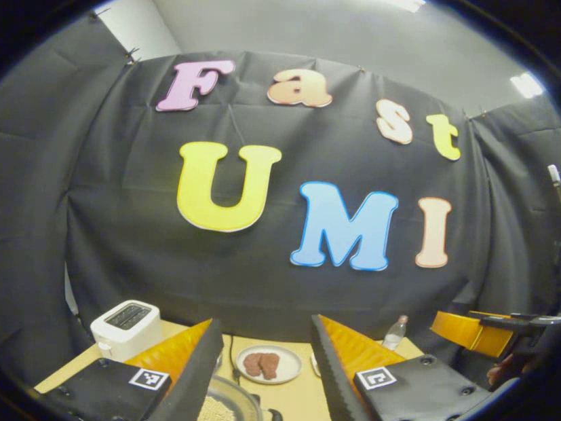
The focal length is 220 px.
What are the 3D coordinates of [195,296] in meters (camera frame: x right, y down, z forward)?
(-0.288, 0.330, 0.633)

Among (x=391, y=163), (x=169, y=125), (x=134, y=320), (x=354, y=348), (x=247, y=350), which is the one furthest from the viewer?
(x=391, y=163)

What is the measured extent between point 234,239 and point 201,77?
29.28 inches

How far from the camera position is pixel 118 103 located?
0.59m

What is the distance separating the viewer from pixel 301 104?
69.4 centimetres

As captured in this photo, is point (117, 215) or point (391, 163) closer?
point (117, 215)

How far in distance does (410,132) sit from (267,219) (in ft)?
2.37

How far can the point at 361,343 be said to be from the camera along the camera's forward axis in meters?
0.09

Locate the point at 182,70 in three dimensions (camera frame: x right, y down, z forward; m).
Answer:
(-0.400, -0.699, 0.660)

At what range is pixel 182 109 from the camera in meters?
0.66

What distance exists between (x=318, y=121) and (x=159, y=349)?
30.73 inches

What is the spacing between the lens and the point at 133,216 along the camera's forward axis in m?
0.59

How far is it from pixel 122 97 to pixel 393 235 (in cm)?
125.9

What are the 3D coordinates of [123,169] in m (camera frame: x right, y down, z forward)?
(-0.548, -0.179, 0.599)

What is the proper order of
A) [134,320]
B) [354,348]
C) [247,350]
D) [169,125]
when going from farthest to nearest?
1. [169,125]
2. [247,350]
3. [134,320]
4. [354,348]

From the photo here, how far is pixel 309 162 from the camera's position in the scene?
0.68 metres

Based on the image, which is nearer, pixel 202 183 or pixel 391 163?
pixel 202 183

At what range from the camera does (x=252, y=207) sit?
2.128 ft

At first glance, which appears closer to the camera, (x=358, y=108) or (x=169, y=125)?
(x=169, y=125)

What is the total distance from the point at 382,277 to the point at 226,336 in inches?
24.31

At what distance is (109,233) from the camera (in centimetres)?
57.5

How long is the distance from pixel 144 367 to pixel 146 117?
0.88 meters

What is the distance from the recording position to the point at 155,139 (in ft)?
2.06
